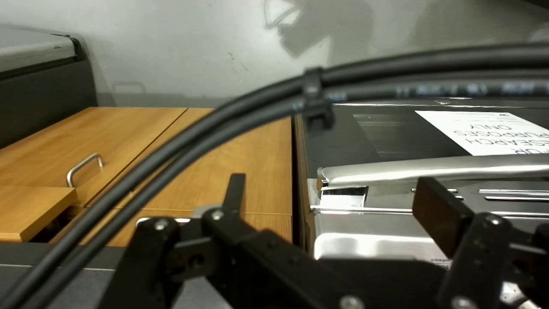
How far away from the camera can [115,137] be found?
847 mm

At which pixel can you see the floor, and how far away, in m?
(180,51), 1.153 m

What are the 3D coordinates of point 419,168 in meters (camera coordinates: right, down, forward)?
(0.169, 0.016, 0.369)

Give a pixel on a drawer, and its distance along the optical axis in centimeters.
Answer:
(34,210), 45.5 centimeters

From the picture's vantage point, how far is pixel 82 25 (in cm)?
114.6

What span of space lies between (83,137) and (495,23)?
50.91 inches

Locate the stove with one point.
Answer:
(364,225)

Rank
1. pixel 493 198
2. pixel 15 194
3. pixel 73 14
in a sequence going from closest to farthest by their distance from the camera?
pixel 493 198 → pixel 15 194 → pixel 73 14

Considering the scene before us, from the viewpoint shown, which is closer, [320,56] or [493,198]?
[493,198]

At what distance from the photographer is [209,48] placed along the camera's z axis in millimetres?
1137

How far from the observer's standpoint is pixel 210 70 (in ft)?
3.836

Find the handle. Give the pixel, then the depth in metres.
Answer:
(429,168), 0.366 metres

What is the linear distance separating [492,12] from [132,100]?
4.267ft

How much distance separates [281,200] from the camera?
551 mm

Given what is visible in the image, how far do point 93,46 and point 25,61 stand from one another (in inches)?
11.83

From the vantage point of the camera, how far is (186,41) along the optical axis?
1.136 meters

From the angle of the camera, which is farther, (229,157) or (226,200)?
(229,157)

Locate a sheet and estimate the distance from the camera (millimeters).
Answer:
(493, 131), 589 millimeters

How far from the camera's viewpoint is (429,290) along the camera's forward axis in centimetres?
8.6

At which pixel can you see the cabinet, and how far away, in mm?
(261, 171), 651 mm

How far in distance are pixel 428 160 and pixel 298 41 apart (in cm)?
83.0

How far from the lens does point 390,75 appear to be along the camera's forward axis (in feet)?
0.293

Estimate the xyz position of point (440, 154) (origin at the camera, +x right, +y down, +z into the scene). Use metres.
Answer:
(0.260, 0.000, 0.495)
